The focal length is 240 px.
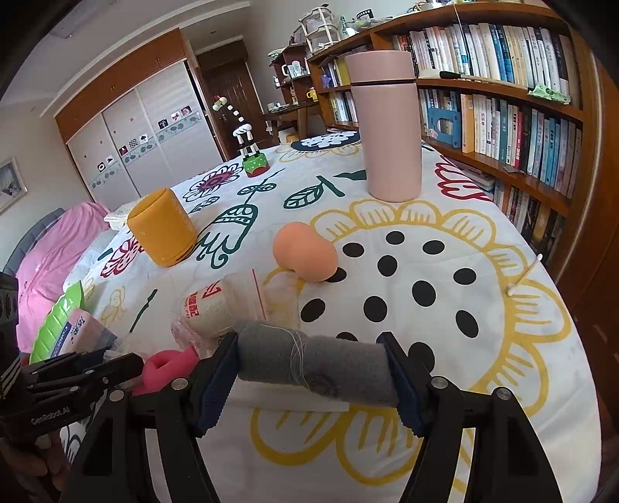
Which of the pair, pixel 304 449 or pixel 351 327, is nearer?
pixel 304 449

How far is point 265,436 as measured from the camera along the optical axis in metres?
0.112

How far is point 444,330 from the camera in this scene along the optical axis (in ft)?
0.422

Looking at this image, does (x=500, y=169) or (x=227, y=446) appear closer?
(x=227, y=446)

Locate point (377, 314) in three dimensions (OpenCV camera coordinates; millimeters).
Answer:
(44, 28, 151)

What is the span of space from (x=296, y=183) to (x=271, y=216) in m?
0.082

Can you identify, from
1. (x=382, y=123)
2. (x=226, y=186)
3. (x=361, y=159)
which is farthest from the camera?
(x=226, y=186)

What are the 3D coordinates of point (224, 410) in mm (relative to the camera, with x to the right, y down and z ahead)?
(-56, 89, 128)

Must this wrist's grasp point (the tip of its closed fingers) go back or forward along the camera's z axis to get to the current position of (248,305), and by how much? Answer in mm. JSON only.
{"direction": "forward", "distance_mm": 32}

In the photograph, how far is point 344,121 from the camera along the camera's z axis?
1.327 meters

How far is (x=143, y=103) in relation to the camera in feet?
6.745

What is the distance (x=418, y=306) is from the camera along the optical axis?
146mm

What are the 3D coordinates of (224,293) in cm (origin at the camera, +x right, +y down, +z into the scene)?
(-5.8, 1.4, 15.1)

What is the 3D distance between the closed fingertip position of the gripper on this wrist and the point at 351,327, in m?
0.032

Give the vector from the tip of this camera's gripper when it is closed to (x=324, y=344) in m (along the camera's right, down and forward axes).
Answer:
(0.005, -0.006, -0.030)

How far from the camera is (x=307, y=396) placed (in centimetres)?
12.6

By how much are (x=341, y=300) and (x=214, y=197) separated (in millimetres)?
315

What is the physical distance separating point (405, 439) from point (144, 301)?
28.2 centimetres

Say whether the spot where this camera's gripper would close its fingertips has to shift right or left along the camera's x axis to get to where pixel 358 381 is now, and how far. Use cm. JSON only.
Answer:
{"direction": "right", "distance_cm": 1.8}

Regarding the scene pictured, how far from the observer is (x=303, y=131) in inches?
59.18

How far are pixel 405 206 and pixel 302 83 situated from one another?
2.150m

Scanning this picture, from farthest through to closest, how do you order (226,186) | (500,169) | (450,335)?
1. (500,169)
2. (226,186)
3. (450,335)

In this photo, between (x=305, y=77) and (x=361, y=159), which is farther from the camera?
(x=305, y=77)

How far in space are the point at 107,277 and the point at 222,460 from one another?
0.392 m

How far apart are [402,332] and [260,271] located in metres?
0.131

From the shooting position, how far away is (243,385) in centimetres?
13.8

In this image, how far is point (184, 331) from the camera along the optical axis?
0.131m
